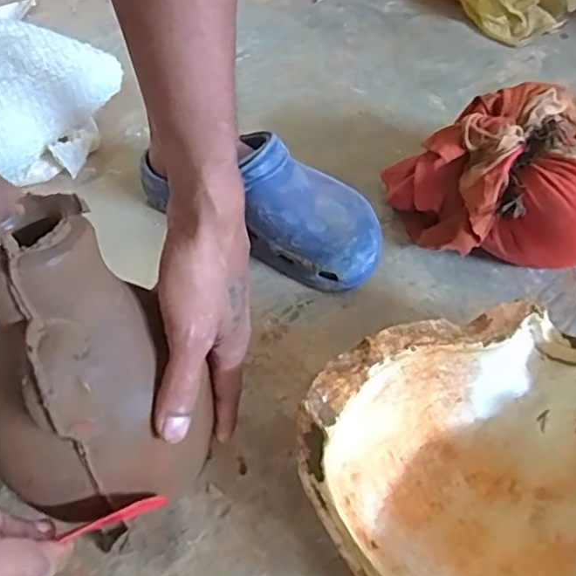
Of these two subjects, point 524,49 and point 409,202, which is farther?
point 524,49

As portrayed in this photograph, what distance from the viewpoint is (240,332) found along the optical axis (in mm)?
382

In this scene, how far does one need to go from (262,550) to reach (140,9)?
1.129 feet

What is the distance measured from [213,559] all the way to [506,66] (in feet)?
2.372

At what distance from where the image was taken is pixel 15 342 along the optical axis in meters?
0.312

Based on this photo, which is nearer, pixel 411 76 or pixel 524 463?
pixel 524 463

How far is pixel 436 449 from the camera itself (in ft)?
1.386

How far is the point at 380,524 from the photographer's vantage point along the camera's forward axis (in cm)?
38.3

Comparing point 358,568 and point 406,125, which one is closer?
point 358,568

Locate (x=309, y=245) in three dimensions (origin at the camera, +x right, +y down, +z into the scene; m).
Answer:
(0.020, -0.040, 0.524)

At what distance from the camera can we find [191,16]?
0.938 ft

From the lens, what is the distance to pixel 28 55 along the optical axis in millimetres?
680

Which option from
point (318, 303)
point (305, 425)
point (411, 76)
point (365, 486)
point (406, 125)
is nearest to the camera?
point (305, 425)

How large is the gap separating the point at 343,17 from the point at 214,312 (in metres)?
0.752

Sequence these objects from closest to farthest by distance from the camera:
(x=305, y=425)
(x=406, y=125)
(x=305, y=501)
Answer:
(x=305, y=425) → (x=305, y=501) → (x=406, y=125)

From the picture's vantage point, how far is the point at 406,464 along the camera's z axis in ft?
1.358

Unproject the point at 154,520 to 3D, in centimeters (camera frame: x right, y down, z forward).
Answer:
(-9.0, 15.6, 42.6)

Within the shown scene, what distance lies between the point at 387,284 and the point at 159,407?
0.270 m

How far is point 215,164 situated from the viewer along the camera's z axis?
1.061 ft

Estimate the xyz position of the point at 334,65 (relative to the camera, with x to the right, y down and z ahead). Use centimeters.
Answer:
(7.0, -33.3, 83.7)

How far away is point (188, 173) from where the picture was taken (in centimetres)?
32.6

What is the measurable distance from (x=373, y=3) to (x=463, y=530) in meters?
0.852

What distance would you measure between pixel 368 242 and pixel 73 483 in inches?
11.72
